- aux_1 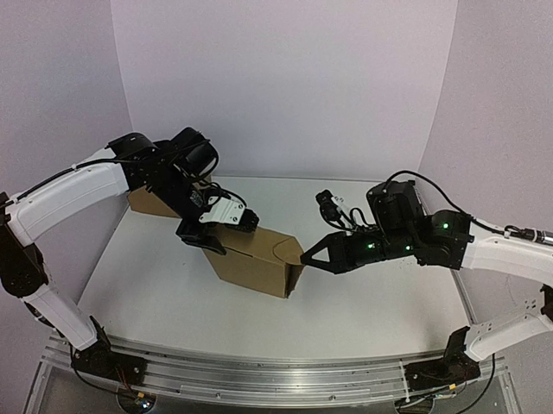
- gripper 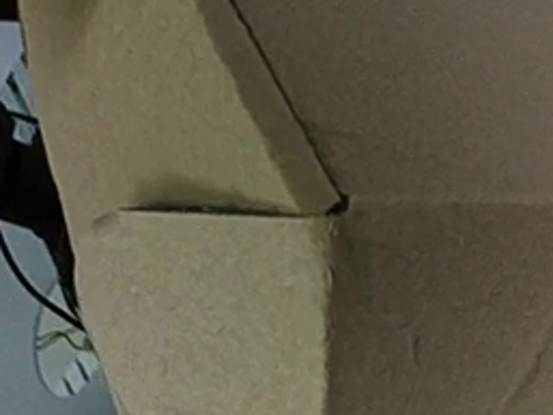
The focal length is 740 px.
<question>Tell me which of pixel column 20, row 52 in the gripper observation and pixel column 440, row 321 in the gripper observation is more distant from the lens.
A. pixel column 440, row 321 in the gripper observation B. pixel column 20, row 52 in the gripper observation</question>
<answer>B.</answer>
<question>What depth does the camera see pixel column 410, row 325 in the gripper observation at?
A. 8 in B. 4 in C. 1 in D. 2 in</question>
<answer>B.</answer>
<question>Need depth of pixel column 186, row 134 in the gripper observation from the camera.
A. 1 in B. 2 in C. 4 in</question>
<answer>C.</answer>
